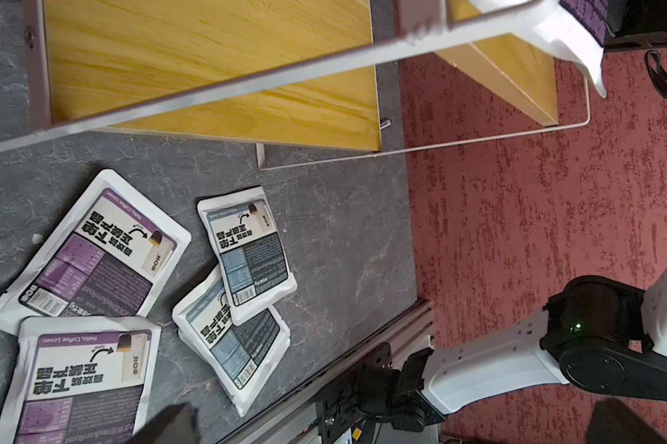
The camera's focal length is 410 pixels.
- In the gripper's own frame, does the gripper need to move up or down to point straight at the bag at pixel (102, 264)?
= down
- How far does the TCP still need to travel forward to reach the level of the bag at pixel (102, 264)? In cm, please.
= 20.1
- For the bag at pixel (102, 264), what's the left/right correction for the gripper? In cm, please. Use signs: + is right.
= -22.8
